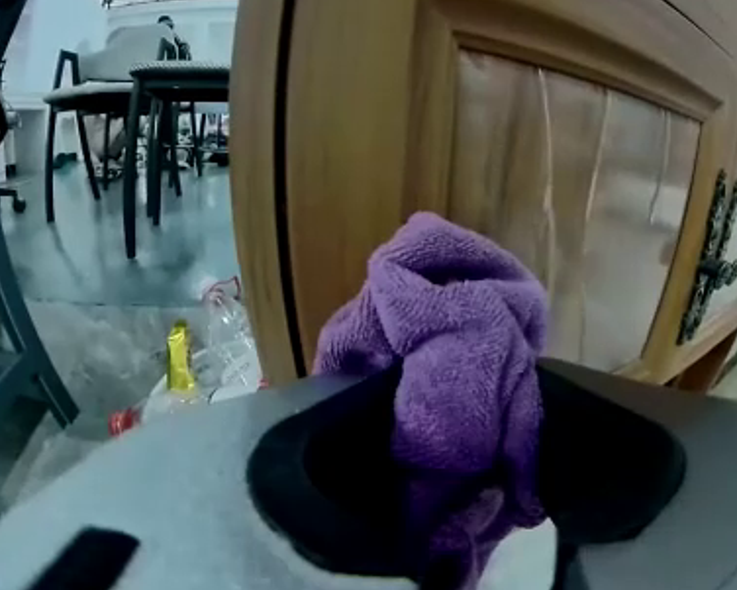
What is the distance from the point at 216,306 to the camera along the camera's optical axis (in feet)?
1.688

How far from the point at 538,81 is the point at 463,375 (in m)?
0.101

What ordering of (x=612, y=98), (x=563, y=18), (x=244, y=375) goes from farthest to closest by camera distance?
(x=244, y=375) > (x=612, y=98) > (x=563, y=18)

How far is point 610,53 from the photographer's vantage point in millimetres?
63

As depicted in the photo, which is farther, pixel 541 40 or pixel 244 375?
pixel 244 375

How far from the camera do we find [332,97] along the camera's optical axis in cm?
7.0

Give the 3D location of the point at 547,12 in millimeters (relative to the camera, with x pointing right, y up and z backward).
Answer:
(54, 93, -56)

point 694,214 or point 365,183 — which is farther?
point 694,214

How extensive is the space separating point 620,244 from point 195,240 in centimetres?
97.1

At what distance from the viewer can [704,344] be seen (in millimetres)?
191

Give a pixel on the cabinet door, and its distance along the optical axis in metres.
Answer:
(589,187), 0.098 metres

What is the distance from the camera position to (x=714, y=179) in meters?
0.095

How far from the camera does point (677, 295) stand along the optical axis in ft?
0.459

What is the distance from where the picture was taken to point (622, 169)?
3.75 inches

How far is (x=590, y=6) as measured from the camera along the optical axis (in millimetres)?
53

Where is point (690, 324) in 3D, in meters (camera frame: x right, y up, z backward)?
(0.247, -0.044, -0.154)

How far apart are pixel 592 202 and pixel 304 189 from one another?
4.71 inches

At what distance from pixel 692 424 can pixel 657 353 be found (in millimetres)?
212

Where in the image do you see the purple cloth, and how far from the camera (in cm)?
(453, 340), 7.0 cm
